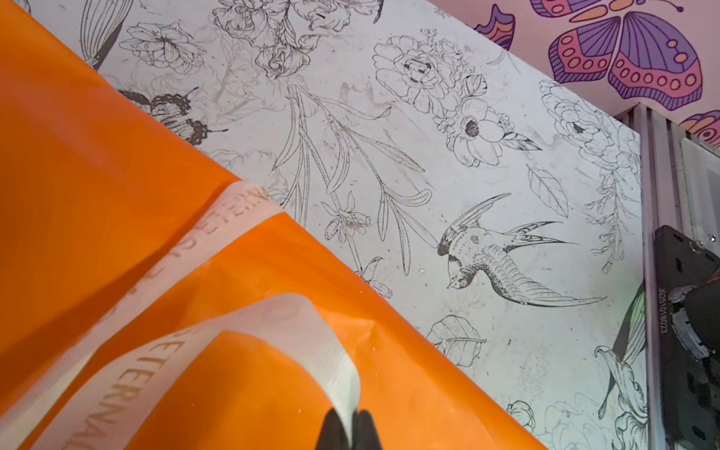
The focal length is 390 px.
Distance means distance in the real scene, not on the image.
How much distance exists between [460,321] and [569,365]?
9.1 cm

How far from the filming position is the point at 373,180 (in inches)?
12.77

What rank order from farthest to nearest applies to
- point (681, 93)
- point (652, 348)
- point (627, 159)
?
point (681, 93) > point (627, 159) > point (652, 348)

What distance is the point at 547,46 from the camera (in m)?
0.534

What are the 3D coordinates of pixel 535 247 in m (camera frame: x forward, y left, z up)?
(0.348, -0.152, -0.018)

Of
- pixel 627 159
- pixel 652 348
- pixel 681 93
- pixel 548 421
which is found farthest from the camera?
pixel 681 93

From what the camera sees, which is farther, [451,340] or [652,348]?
[652,348]

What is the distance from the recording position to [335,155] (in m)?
0.323

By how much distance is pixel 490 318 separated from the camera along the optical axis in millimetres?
298

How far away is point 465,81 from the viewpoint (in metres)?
0.435

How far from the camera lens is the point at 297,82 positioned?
0.350m

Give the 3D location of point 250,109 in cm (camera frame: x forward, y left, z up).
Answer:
(31.8, 9.1, 8.9)

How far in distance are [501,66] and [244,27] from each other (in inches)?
11.80

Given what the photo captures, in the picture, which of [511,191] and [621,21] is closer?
[511,191]

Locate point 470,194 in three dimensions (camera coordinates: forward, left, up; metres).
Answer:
(0.353, -0.097, 0.026)

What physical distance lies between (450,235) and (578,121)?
0.268 metres

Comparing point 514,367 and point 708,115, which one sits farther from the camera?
point 708,115

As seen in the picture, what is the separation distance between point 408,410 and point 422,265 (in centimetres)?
14.0

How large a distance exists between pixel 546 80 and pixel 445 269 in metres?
0.322

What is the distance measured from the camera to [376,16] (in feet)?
1.448

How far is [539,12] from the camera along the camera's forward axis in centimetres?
50.9

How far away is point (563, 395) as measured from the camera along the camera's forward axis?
11.30 inches

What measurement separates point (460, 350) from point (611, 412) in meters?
0.122
